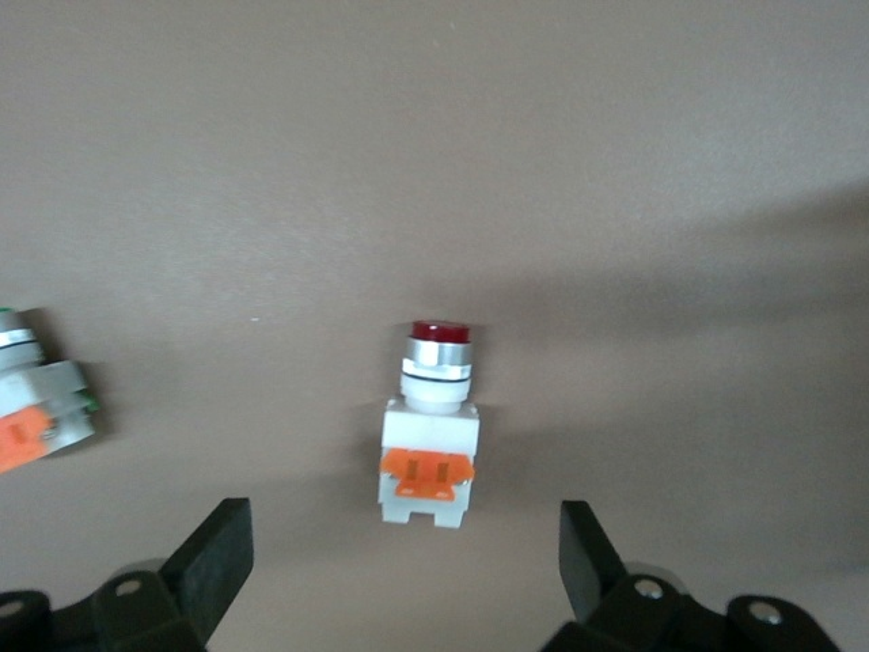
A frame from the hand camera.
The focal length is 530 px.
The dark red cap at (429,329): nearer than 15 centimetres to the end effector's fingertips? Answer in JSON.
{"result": true}
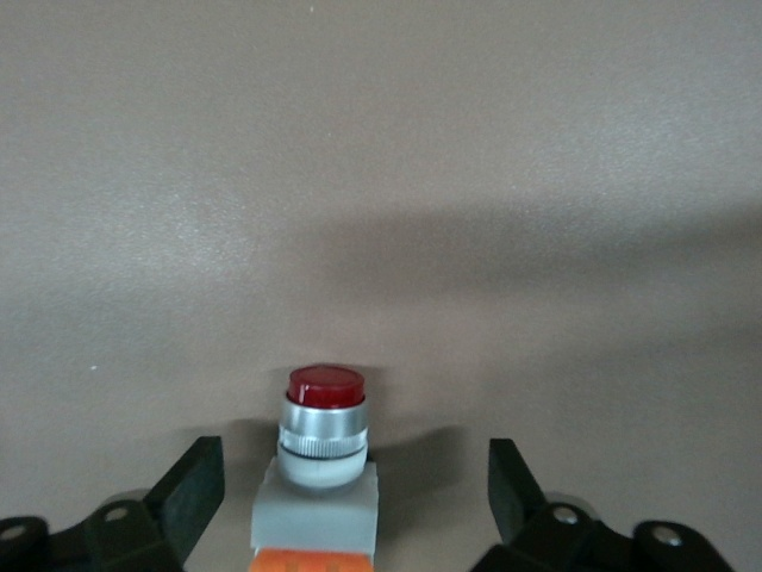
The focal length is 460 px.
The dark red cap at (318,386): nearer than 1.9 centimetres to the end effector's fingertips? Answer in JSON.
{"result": false}
